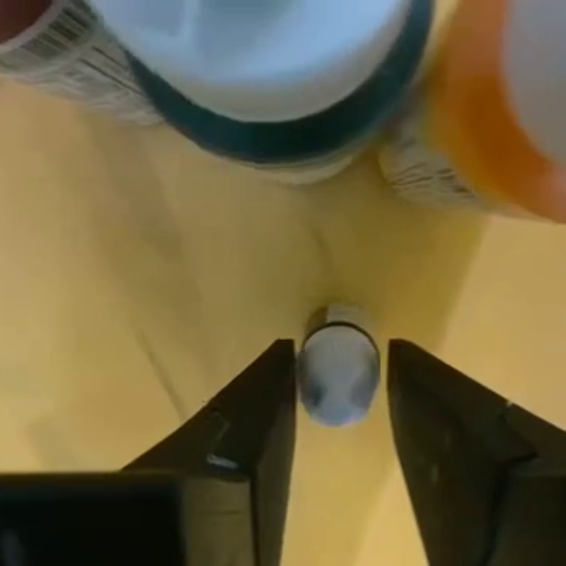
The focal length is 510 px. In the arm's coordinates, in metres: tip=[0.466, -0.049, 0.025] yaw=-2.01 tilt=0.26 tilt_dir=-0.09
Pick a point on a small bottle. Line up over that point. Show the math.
Small bottle: at (338, 365)
Going straight down, the gripper lands at: (350, 366)
Offset right in the picture ≈ -0.003 m
Offset up in the picture ≈ 0.003 m
Picture right, in the arm's axes = (cos(yaw), sin(yaw)) = (cos(-2.01), sin(-2.01)) = (-0.425, -0.905)
Picture up, in the arm's axes = (-sin(yaw), cos(yaw)) = (0.905, -0.425)
Move = offset right × picture right + offset up × picture up = -0.003 × (-0.425, -0.905) + 0.003 × (0.905, -0.425) = (0.004, 0.001) m
Target = tip + move = (0.466, -0.049) + (0.004, 0.001) = (0.470, -0.048) m
Length of the move = √(0.004² + 0.001²) = 0.004 m
Already lined up (within 0.02 m)? 0.004 < 0.02, so yes
